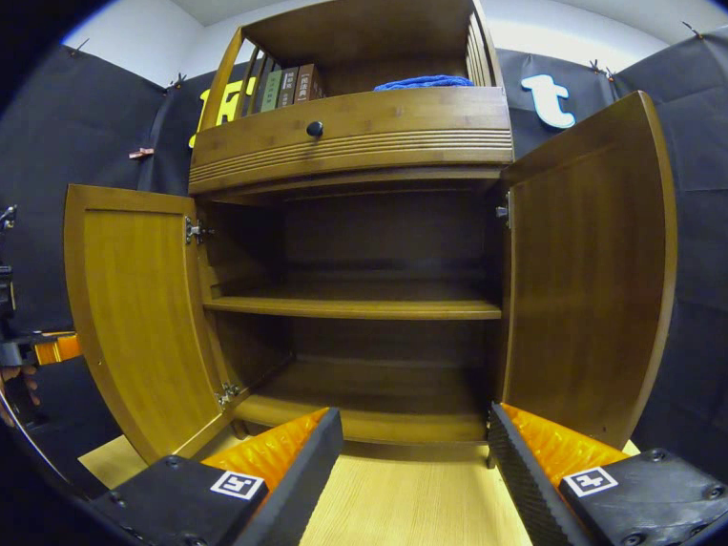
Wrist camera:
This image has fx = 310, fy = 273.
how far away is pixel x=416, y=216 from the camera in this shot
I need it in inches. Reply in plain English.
The image puts pixel x=416, y=216 at a depth of 29.2 in.
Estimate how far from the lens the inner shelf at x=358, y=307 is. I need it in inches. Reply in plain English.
The inner shelf at x=358, y=307 lies at roughly 19.0 in from the camera.
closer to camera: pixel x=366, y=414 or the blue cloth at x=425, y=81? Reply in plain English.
Of pixel x=366, y=414 and the blue cloth at x=425, y=81, the camera is closer to the blue cloth at x=425, y=81.
